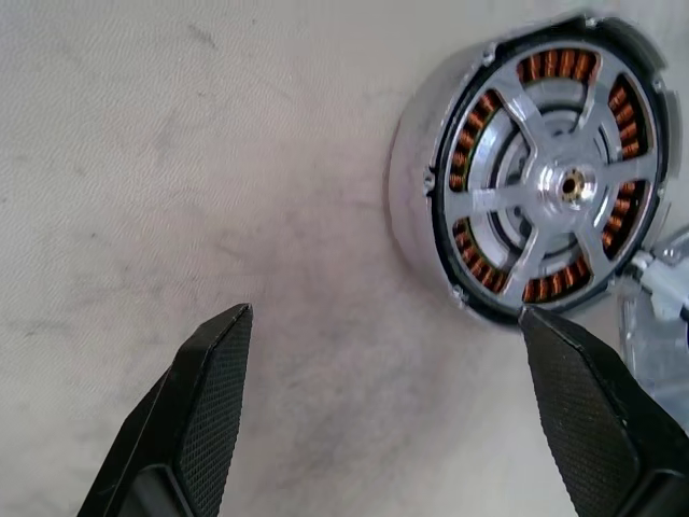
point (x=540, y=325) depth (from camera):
94 millimetres
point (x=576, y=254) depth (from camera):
140 millimetres
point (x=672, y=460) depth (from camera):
61 millimetres
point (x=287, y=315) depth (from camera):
127 millimetres
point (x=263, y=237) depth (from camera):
119 millimetres
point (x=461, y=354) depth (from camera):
157 millimetres
